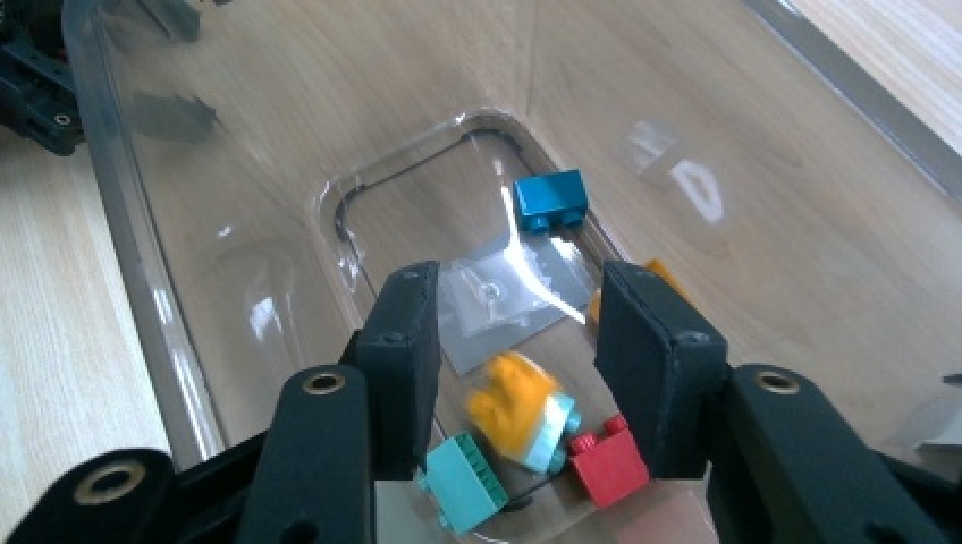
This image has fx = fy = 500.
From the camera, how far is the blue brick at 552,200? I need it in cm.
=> 22.6cm.
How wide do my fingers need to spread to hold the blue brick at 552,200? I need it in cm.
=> 3.3cm.
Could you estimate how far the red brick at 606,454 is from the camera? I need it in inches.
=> 6.8in.
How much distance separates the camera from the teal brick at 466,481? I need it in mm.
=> 183mm.
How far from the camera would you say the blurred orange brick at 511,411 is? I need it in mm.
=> 190mm.
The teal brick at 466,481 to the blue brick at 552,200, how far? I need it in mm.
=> 125mm.
